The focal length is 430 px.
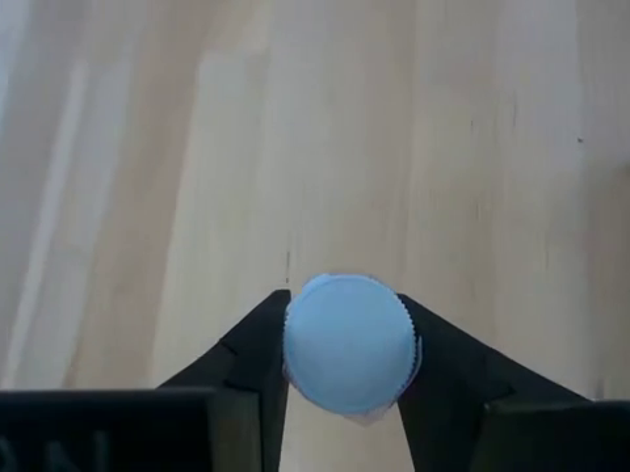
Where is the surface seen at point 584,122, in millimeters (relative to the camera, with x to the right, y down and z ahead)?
(154, -65, 244)

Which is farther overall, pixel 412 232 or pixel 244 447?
pixel 412 232

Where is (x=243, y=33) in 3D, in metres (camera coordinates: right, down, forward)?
(-0.048, -0.136, 0.284)

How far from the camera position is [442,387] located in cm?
6.9

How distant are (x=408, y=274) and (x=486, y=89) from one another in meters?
0.12

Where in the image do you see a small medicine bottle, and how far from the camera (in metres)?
[349, 344], 0.081 metres

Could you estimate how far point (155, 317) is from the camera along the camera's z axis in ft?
0.82

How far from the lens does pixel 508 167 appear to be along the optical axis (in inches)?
9.61

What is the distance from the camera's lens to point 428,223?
9.55 inches

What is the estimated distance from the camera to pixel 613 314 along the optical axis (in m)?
0.22

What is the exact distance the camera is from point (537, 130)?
0.25 meters

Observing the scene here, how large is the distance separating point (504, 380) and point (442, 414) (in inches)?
0.50

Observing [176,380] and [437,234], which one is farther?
[437,234]

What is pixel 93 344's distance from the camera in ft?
0.82

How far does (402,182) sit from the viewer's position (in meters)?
0.25

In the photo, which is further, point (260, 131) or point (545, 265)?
point (260, 131)

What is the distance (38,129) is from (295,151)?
0.599 feet
